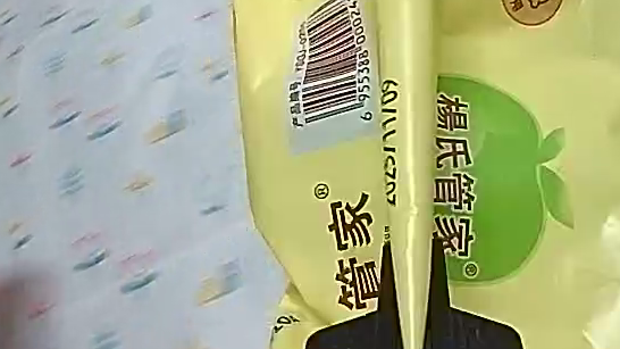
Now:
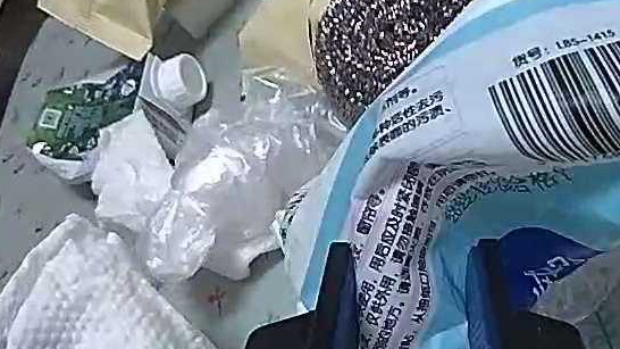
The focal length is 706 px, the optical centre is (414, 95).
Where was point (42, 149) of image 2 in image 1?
out of view
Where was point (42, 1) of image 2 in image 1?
out of view
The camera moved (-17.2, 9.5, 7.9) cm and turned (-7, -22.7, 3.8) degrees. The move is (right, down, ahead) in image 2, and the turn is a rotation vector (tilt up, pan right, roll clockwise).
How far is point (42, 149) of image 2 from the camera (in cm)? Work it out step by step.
Match in image 1: out of view, so can't triangulate
Depth by eye ~ 39.3 cm
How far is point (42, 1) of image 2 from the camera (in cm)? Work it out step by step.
Match in image 1: out of view, so can't triangulate
Depth by eye ~ 40.9 cm
